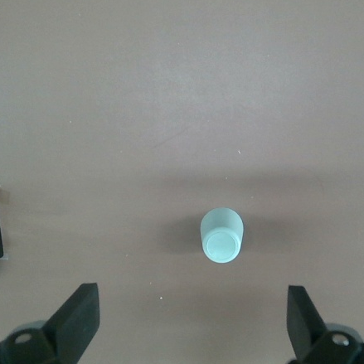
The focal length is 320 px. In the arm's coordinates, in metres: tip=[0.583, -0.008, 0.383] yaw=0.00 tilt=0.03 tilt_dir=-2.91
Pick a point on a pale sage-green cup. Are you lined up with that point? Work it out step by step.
Pale sage-green cup: at (222, 235)
Spot straight below the gripper: (215, 183)
Gap right in the picture ≈ 0.013 m
Gap up in the picture ≈ -0.064 m
Picture right, in the arm's axes = (cos(yaw), sin(yaw)) = (cos(0.00), sin(0.00)) = (1.000, 0.000)
Picture up, in the arm's axes = (-sin(yaw), cos(yaw)) = (0.000, 1.000)
Move = gap right × picture right + gap up × picture up = 0.013 × (1.000, 0.000) + (-0.064) × (0.000, 1.000) = (0.013, -0.064) m
Goal = tip + move = (0.583, -0.008) + (0.013, -0.064) = (0.596, -0.072) m
Length of the move = √(0.013² + (-0.064)²) = 0.065 m
Lined up (within 0.02 m)? 0.065 ≥ 0.02, so no
